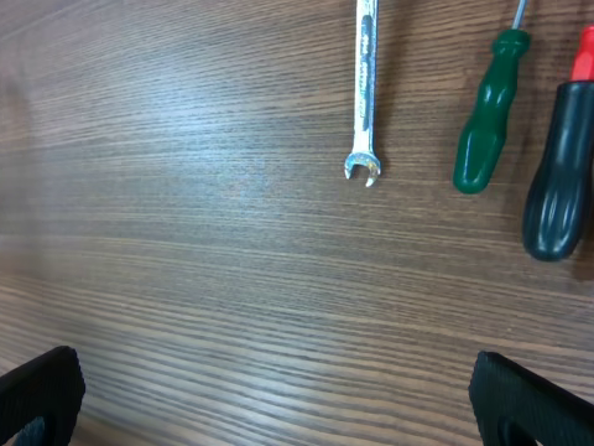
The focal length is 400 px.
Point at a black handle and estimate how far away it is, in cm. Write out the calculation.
Position in the image: (561, 190)
Endpoints: (544, 260), (589, 81)
Apparent span = √((589 - 544)² + (260 - 81)²) = 185 px
Real span ≈ 7.6 cm
Distance = focal length × real span / apparent span = 400 × 7.6 / 185 = 16.4 cm
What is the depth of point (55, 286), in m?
0.356
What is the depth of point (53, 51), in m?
0.335
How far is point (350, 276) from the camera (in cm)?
23.2
